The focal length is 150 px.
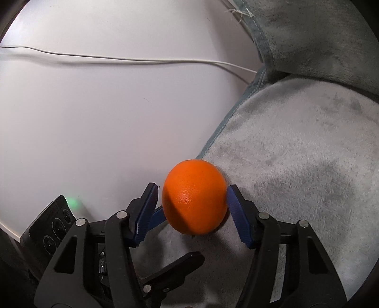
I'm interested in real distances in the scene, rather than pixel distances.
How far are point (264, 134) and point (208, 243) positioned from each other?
0.118 m

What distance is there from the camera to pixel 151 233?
17.4 cm

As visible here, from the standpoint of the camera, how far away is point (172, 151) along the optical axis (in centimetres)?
17.3

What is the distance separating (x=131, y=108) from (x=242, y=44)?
156 millimetres

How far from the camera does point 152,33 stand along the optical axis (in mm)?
106

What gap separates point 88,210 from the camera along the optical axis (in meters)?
0.152

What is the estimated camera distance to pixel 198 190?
0.375ft

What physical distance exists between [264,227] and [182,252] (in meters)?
0.107

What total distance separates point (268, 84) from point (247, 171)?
101 mm

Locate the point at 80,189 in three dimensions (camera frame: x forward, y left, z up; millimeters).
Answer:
(137, 135, -49)

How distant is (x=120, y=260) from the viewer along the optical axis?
0.135 ft

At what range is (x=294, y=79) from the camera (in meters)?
0.113

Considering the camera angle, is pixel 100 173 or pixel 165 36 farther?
pixel 100 173

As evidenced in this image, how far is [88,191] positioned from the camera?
0.143 metres

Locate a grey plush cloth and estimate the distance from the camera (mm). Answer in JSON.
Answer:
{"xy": [296, 166], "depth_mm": 93}

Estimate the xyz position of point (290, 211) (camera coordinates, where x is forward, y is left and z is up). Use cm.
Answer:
(8.2, -7.4, -4.6)

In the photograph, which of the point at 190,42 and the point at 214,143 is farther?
the point at 214,143

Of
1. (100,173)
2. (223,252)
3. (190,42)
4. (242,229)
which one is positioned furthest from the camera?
(100,173)

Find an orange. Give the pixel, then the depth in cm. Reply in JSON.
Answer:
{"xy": [195, 200], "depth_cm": 11.2}
